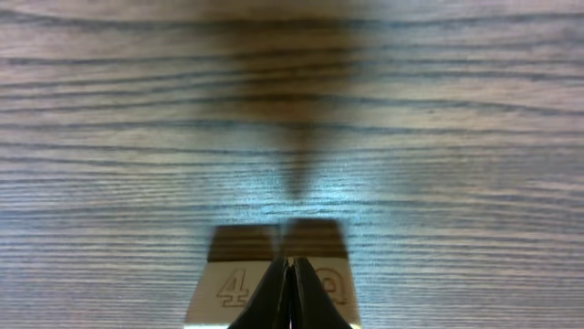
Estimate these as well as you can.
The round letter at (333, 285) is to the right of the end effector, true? Yes
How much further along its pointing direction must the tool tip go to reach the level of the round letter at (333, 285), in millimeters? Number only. 11
